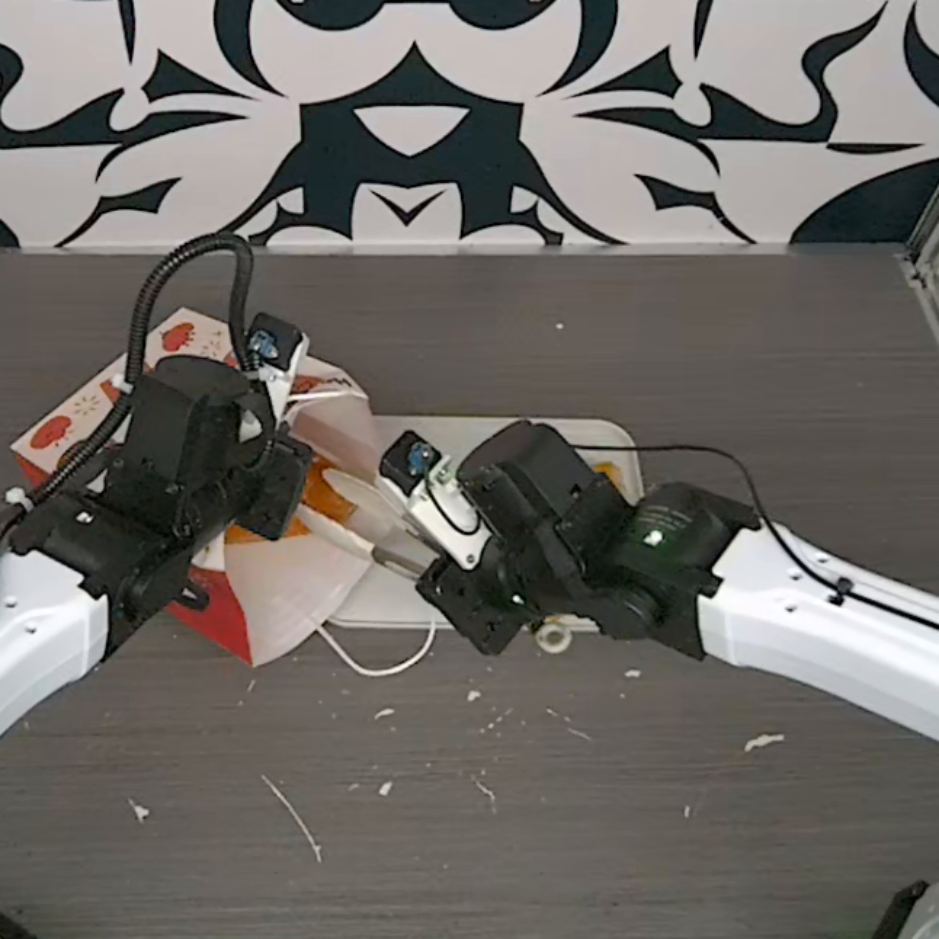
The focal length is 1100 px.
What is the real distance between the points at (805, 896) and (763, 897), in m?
0.036
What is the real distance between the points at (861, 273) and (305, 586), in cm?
75.4
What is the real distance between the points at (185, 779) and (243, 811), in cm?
5.3
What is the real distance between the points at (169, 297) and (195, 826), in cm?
46.6
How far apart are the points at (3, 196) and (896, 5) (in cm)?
93.3
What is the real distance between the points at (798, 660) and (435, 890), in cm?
40.6
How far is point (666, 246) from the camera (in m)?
1.262
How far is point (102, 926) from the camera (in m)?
0.803
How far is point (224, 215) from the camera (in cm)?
124.2
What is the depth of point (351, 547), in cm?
83.9
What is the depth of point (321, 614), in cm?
91.0
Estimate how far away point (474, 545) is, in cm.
71.8
